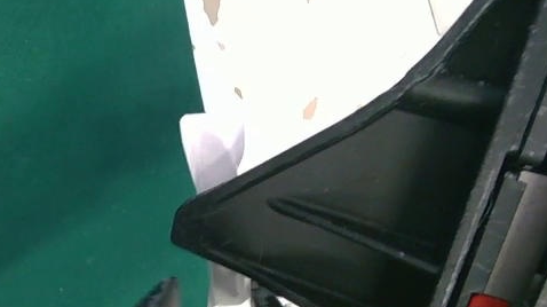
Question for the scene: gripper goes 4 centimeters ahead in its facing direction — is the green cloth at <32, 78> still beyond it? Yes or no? yes
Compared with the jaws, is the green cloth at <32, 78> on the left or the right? left
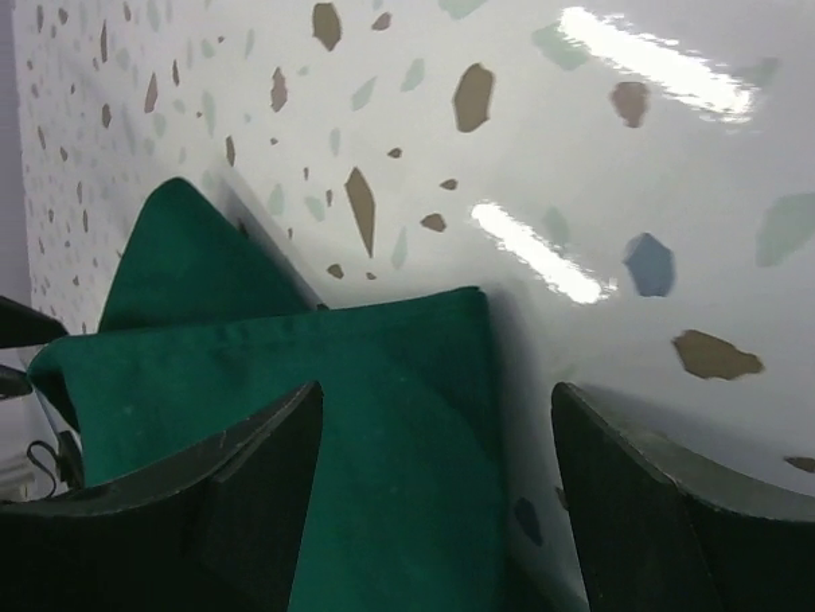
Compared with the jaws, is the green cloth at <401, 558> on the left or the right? left
